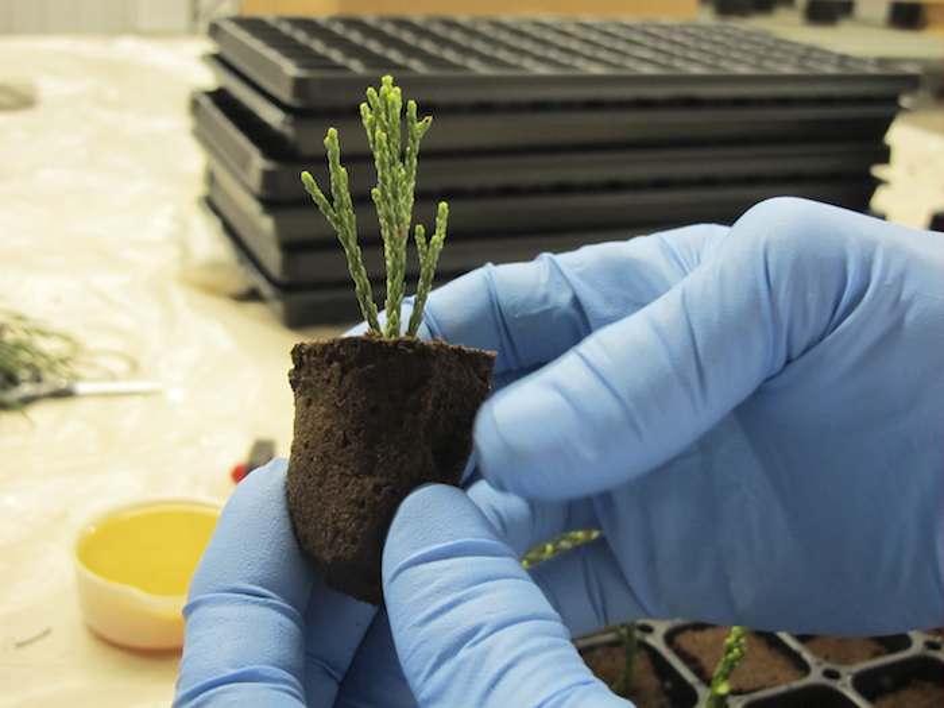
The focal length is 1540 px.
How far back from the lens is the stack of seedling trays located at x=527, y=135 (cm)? 102.0 centimetres
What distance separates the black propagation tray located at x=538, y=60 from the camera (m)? 1.084 metres
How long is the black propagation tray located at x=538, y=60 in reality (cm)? 49.0 centimetres
